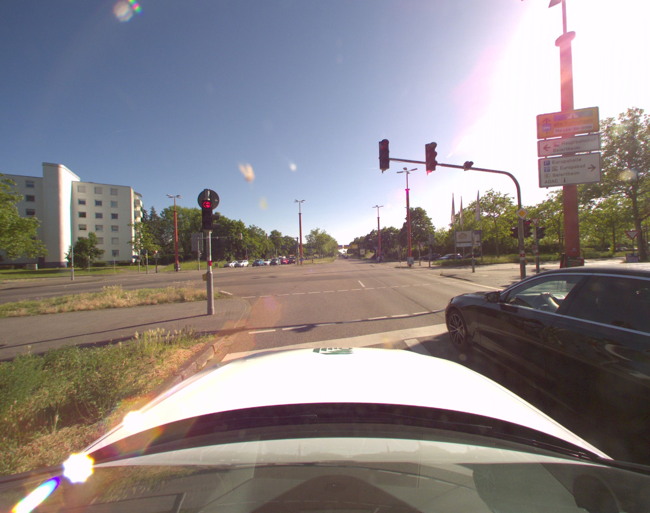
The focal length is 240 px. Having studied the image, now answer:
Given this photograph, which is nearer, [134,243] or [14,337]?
[14,337]

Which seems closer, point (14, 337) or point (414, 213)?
point (14, 337)

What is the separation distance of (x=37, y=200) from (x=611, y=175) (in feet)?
293

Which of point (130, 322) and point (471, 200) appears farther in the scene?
point (471, 200)

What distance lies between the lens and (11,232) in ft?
114

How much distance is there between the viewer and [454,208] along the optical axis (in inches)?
1361

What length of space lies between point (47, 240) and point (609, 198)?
87.9 m

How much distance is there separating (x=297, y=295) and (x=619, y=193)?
120ft

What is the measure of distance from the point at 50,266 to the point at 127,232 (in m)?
14.0

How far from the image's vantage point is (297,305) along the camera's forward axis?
26.1ft

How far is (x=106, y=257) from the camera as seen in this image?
179 feet

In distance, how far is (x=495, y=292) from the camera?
9.99 feet

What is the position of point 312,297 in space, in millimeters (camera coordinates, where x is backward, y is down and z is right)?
(-9514, 1635, -676)

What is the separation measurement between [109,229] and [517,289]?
7389 cm

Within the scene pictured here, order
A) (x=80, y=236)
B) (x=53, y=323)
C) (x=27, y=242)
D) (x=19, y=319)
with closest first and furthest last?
1. (x=53, y=323)
2. (x=19, y=319)
3. (x=27, y=242)
4. (x=80, y=236)

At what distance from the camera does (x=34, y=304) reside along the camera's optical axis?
28.3 ft

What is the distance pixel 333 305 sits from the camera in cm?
797

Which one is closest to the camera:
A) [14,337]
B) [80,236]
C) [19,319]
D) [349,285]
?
[14,337]

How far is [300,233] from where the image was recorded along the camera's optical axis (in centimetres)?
4822

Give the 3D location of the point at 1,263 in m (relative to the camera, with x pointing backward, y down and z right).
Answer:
(-46.83, 1.69, -63.08)

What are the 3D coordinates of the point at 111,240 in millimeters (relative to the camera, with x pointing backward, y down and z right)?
(-55206, -3298, -49428)

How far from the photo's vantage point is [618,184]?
21498mm

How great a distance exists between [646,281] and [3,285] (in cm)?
3615
